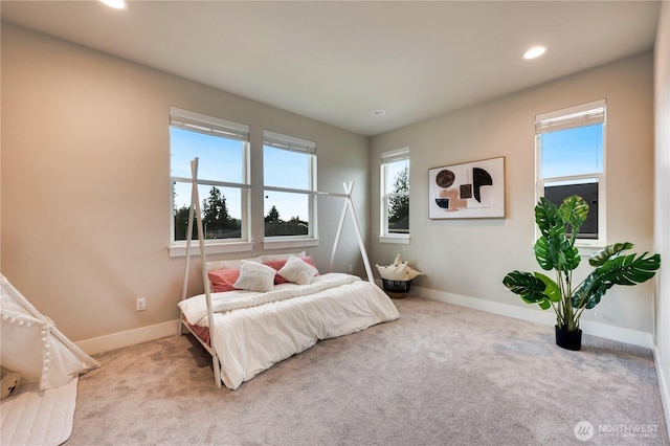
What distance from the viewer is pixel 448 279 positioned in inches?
158

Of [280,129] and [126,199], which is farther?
[280,129]

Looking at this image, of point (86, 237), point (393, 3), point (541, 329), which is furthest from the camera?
point (541, 329)

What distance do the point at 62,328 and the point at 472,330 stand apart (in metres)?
3.85

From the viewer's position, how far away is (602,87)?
2785mm

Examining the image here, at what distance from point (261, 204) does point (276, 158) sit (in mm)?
723

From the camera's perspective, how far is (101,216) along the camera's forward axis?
100 inches

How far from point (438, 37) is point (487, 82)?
1.12 meters

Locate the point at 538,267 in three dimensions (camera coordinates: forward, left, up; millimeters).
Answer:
(3205, -2331, -509)

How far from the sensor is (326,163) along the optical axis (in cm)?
438

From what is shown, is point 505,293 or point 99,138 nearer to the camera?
point 99,138

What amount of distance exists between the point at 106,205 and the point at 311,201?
2.43m

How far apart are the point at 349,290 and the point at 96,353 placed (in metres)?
2.42

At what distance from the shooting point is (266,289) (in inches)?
113

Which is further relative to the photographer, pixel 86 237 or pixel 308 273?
pixel 308 273

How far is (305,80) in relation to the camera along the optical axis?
120 inches

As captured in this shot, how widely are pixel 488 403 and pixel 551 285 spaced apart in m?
1.43

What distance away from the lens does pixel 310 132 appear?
4.18m

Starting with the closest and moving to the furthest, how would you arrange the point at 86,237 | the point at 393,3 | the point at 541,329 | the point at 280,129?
the point at 393,3 → the point at 86,237 → the point at 541,329 → the point at 280,129

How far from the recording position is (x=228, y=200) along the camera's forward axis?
135 inches

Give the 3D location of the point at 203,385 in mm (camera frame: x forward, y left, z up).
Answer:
(2016, 946, -1172)

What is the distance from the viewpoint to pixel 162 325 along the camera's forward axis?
2871 millimetres

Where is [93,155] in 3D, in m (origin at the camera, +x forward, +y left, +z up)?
(2.52, 2.17, 0.61)
